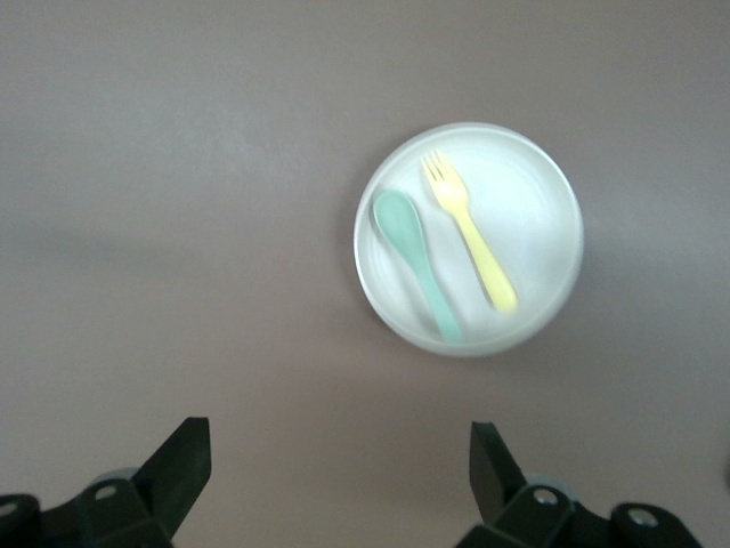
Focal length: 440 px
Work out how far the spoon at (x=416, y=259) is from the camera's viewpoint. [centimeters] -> ~40.8 centimeters.
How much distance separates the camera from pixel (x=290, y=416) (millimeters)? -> ~441 millimeters.
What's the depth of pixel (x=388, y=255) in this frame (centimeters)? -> ~41.2 centimeters.
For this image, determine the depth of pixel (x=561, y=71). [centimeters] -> ~38.5 centimeters.
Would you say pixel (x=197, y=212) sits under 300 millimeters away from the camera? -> No.
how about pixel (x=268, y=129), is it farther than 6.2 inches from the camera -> Yes.
